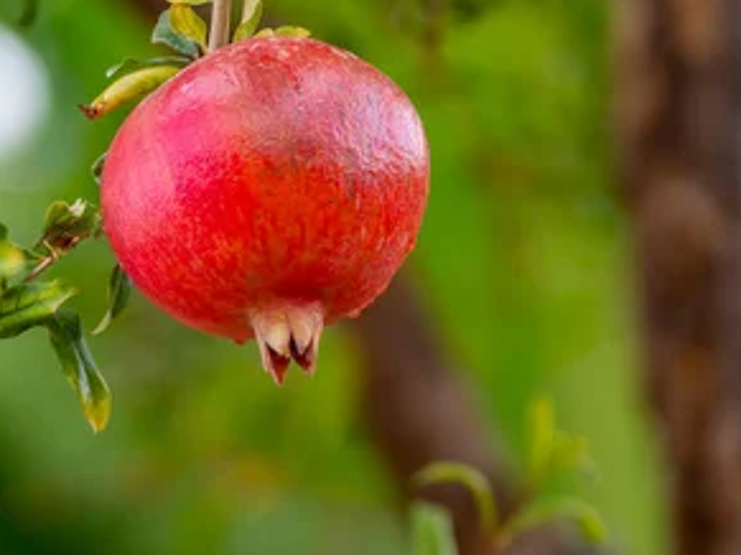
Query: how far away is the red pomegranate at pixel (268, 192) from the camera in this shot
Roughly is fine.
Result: 72 centimetres.
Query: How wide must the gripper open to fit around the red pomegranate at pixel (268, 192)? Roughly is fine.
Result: 9 centimetres.
